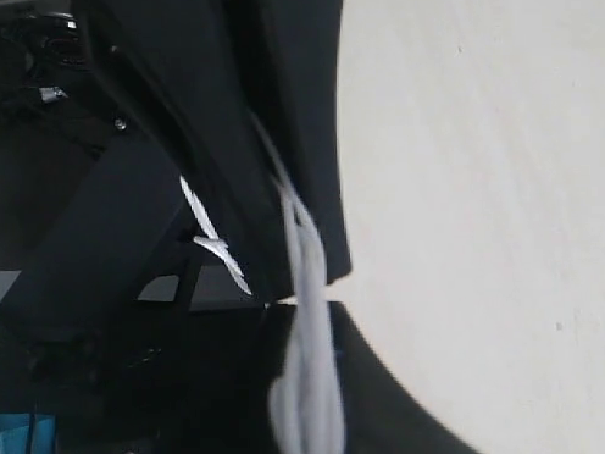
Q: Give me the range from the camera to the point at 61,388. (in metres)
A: 0.533 metres.
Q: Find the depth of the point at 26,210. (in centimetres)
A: 150.3 centimetres.
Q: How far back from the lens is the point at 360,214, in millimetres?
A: 446 millimetres from the camera.
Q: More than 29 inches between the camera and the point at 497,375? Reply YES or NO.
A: NO
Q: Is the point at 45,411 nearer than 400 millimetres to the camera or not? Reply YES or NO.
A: NO
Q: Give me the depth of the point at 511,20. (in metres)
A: Estimated at 0.460 metres.
